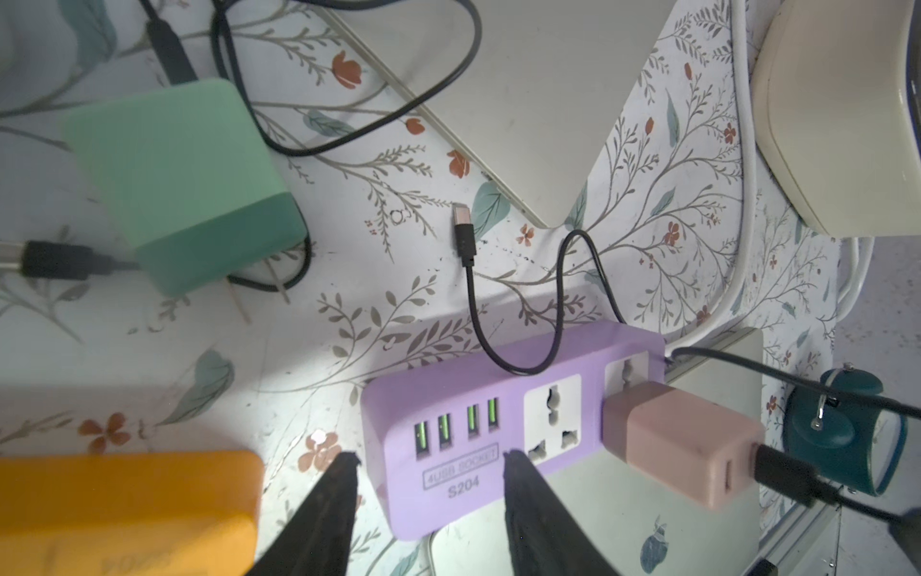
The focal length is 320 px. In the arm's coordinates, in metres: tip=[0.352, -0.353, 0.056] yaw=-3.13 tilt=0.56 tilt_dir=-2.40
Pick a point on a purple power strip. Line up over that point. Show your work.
Purple power strip: pixel (433, 486)
Going straight down, the gripper lands at: (416, 435)
Offset right in the picture ≈ 0.006 m
Offset up in the picture ≈ -0.019 m
Picture right, in the arm's axes = (cos(yaw), sin(yaw)) = (cos(-3.13), sin(-3.13)) = (-1.000, -0.012)
Picture up, in the arm's axes = (-sin(yaw), cos(yaw)) = (0.012, -1.000)
Move = offset right · picture right + offset up · picture up = 0.006 · (-1.000, -0.012) + (-0.019) · (0.012, -1.000) = (-0.006, 0.019) m
New position = tip + move = (0.352, -0.353) + (-0.006, 0.019) = (0.346, -0.334) m
Distance to move = √((-0.006)² + 0.019²) = 0.01992 m
Lined up already (within 0.02 m)? 0.01992 < 0.02, so yes
